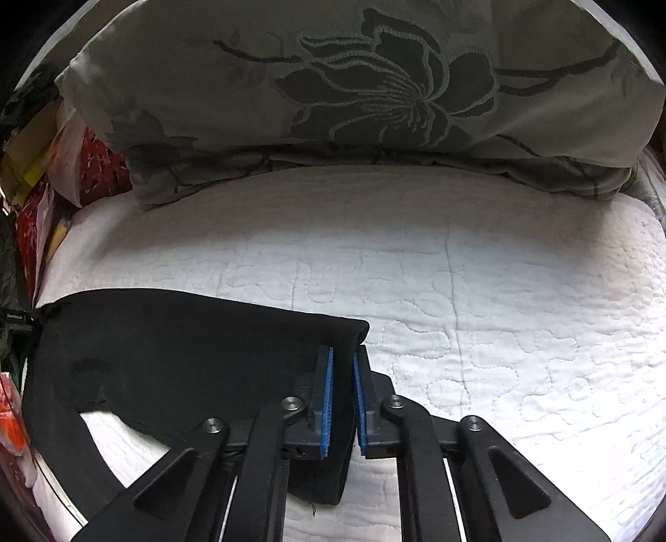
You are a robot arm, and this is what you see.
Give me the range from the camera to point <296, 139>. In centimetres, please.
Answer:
19.2 centimeters.
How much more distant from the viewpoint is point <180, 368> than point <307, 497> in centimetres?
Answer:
4.1 centimeters behind.
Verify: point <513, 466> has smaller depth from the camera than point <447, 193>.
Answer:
yes
